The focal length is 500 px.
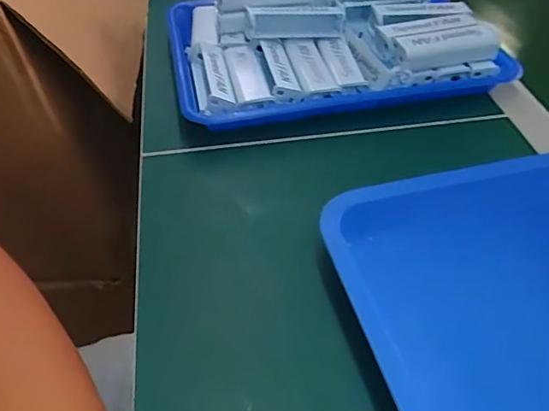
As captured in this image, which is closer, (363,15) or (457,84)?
(457,84)

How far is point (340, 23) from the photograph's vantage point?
0.540 metres

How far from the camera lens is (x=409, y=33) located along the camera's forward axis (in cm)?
50.7

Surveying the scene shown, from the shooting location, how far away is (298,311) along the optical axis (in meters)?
0.349

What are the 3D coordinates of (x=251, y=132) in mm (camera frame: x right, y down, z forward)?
(-21, -68, 473)

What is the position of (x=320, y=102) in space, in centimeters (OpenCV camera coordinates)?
(4.3, -9.7, 47.2)

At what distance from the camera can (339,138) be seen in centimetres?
47.9

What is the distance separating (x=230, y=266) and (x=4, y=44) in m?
0.267

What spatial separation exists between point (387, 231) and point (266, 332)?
121 millimetres

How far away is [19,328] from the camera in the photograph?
0.978 ft

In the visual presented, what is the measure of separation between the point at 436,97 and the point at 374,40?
9.3cm

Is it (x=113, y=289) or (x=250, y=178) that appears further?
(x=113, y=289)

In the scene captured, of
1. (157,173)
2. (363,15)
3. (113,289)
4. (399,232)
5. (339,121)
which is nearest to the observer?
(399,232)

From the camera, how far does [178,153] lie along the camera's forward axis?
45.4 centimetres

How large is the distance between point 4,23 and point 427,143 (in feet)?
1.275

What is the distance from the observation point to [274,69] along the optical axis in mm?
498

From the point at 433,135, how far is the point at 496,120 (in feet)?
0.200

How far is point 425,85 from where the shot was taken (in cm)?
49.5

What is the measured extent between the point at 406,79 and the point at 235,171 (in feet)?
0.631

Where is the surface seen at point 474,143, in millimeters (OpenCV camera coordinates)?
(190, -59, 491)

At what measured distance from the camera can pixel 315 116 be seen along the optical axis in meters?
0.480

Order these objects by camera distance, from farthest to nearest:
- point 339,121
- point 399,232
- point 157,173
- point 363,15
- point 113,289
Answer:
1. point 113,289
2. point 363,15
3. point 339,121
4. point 157,173
5. point 399,232
